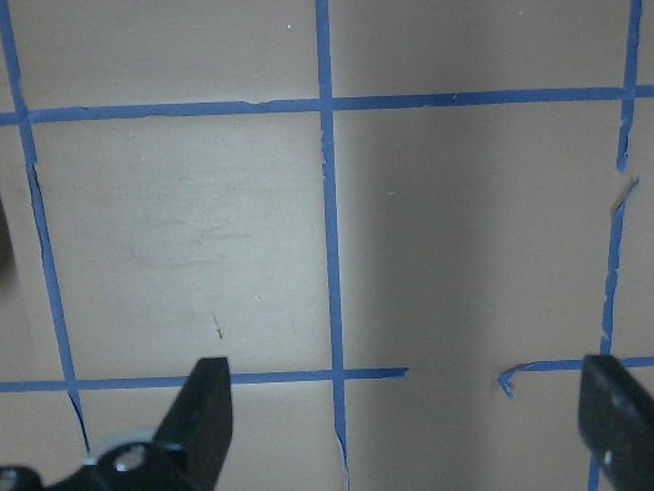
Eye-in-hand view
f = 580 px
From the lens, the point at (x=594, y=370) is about 12.6 cm away.
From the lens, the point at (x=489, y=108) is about 44.9 cm away.
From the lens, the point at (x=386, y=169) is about 46.5 cm away.
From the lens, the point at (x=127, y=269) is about 49.7 cm away.
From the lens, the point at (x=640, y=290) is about 48.2 cm away.
